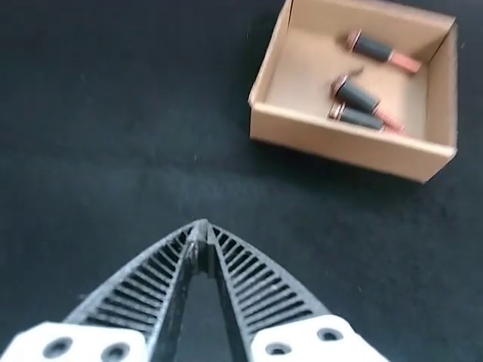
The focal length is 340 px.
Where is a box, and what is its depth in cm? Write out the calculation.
Position in the image: (339, 144)
Opposite edges: (265, 55), (457, 105)
Apparent size = √((457 − 265)² + (105 − 55)²) = 198 px
Actual size ≈ 16.0 cm
Depth = focal length × actual size ÷ apparent size = 340 × 16.0 ÷ 198 = 27.5 cm
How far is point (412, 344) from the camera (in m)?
0.21
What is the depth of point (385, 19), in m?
0.33
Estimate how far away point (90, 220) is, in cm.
24.7
